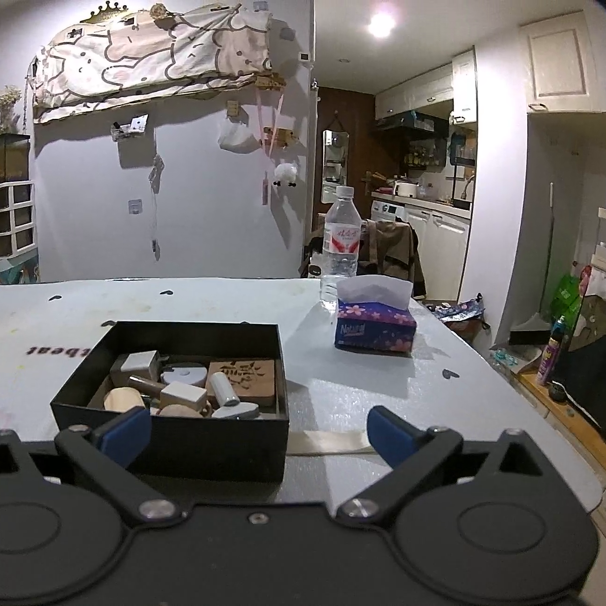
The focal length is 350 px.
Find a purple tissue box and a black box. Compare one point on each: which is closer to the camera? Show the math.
Purple tissue box: at (377, 327), depth ≈ 46.5 cm
Black box: at (198, 449), depth ≈ 24.8 cm
Depths: 24.8 < 46.5
Answer: black box
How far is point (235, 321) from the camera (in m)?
0.57
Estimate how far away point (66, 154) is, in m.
1.09
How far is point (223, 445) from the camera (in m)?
0.25
